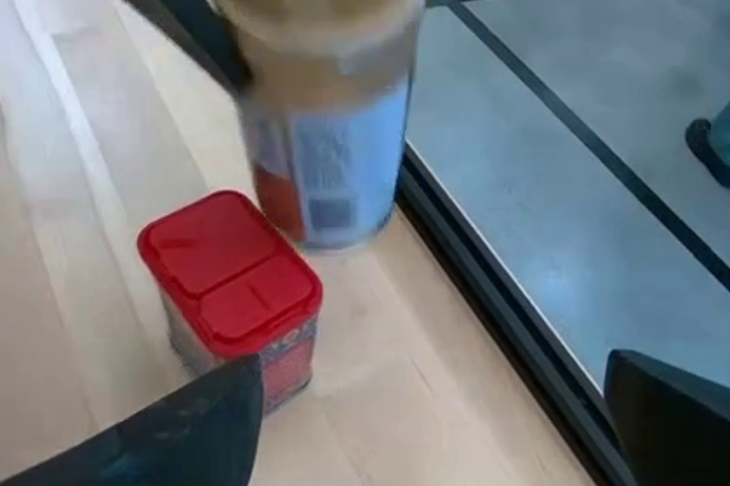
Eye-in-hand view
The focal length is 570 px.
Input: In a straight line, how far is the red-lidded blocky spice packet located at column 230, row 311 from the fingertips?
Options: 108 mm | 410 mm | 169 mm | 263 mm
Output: 108 mm
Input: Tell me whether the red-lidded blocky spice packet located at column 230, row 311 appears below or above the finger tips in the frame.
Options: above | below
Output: above
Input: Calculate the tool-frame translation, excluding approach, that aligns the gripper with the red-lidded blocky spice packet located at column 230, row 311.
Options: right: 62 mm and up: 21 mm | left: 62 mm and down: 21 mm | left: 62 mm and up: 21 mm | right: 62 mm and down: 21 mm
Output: left: 62 mm and down: 21 mm
